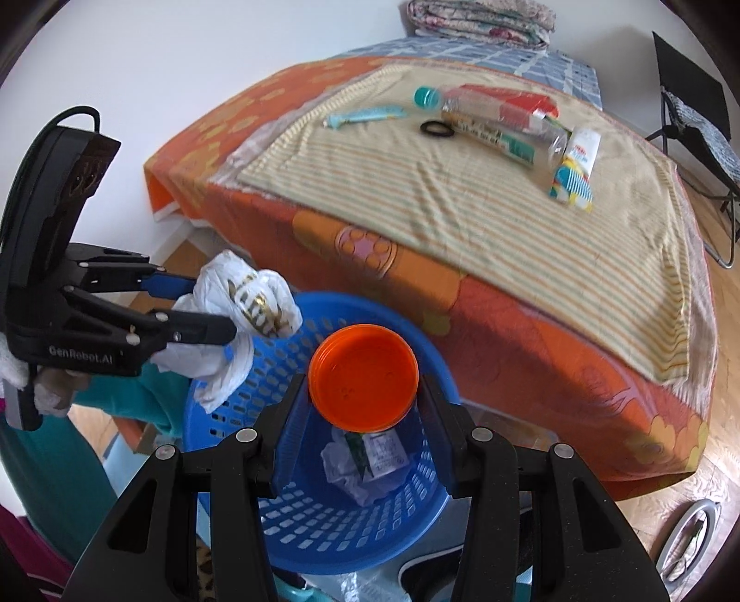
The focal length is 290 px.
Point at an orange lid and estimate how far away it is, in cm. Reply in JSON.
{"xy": [363, 373], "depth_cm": 11.2}
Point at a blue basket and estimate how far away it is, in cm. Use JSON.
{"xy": [317, 531], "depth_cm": 22.0}
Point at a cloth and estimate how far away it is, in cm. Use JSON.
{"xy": [456, 201], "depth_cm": 21.8}
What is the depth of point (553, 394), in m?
0.173
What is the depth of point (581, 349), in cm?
15.2
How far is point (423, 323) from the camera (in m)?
0.223
